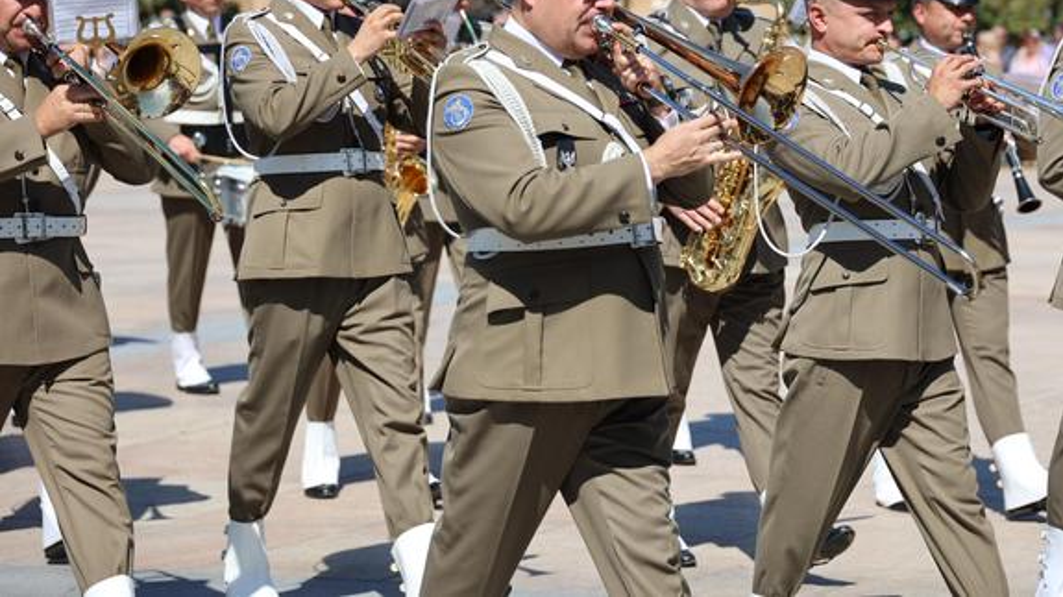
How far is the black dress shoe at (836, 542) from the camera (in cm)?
1249.4
